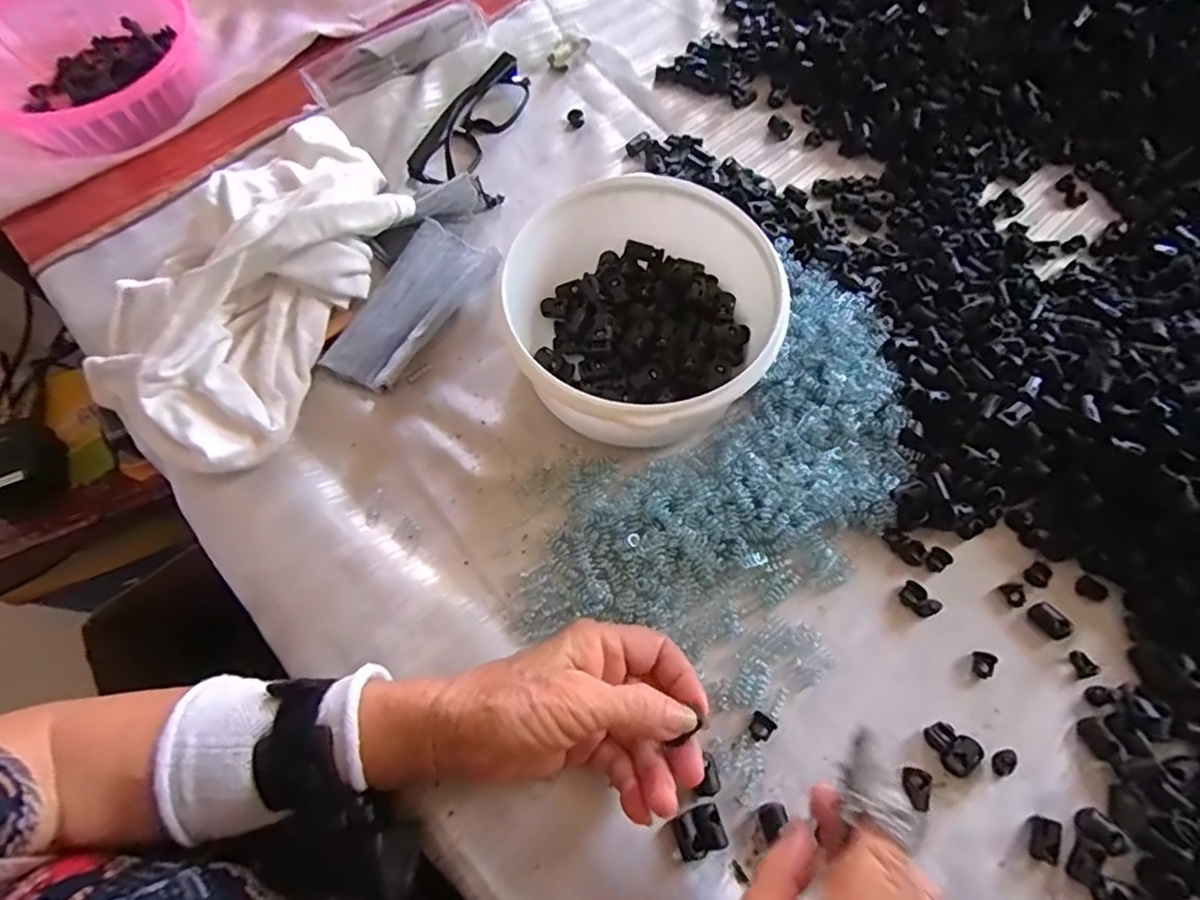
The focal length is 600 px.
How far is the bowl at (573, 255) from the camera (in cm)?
36.4
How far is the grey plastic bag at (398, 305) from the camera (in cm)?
40.5
